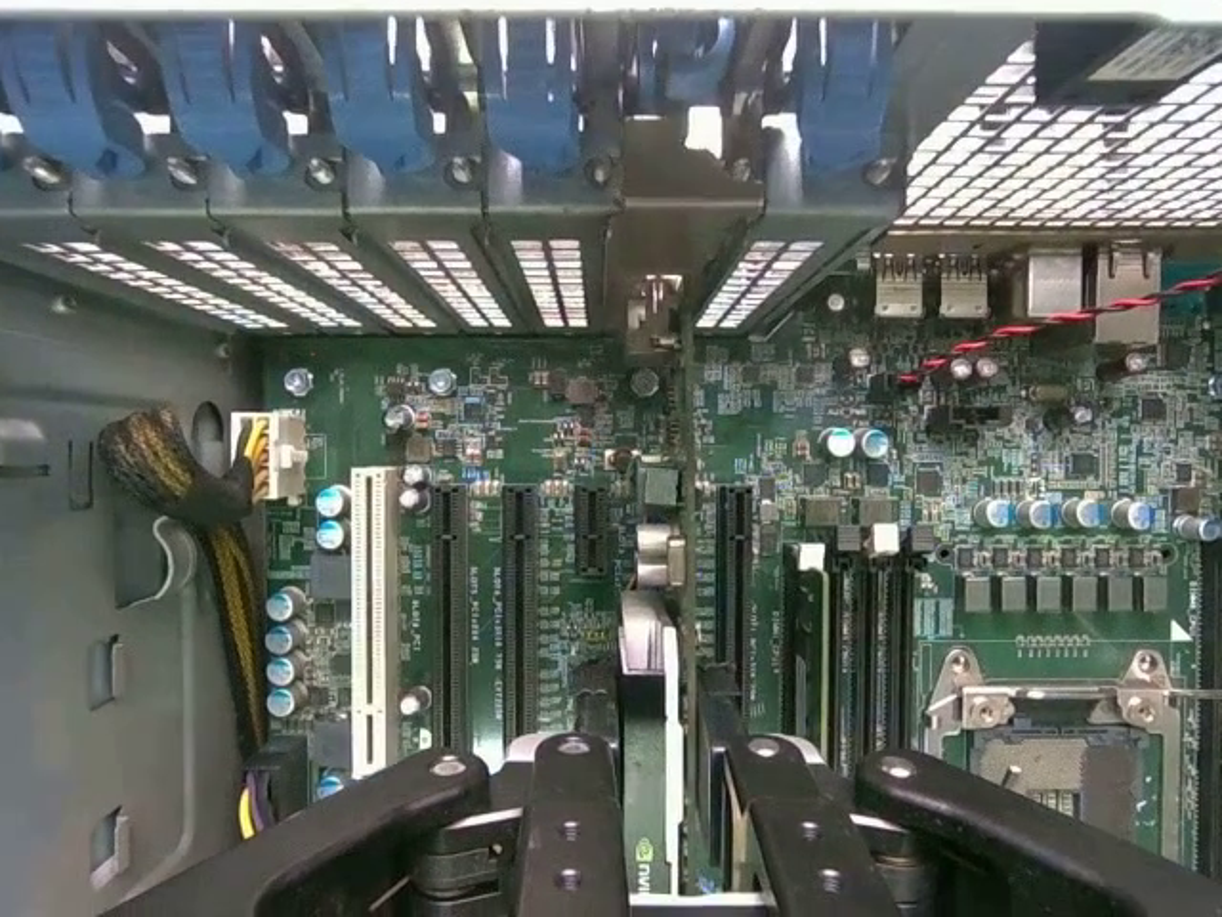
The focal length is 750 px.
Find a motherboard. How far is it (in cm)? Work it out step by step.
Pixel: (944, 558)
Edge pixels: (270, 602), (1199, 560)
Size in the image = √((1199 - 270)² + (602 - 560)²) = 930 px
Actual size ≈ 27.0 cm
Depth = focal length × actual size / size in the image = 750 × 27.0 / 930 = 21.8 cm
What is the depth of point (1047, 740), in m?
0.217
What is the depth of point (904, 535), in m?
0.206
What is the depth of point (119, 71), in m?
0.100
